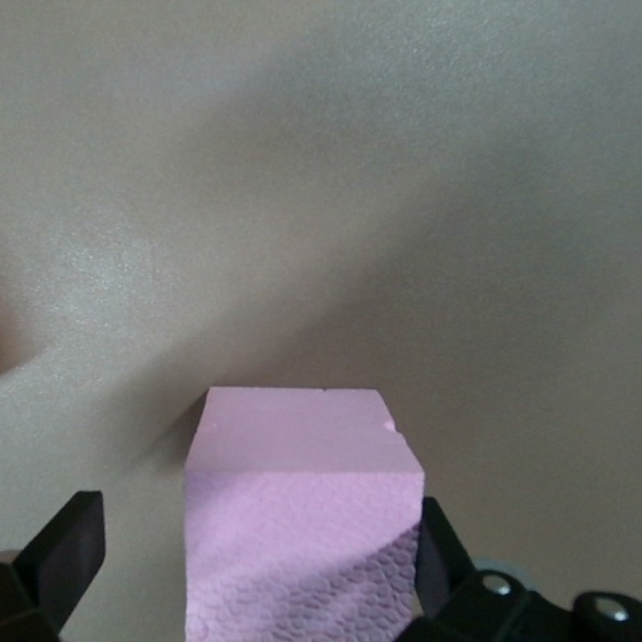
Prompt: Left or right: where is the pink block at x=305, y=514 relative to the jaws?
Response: Right.

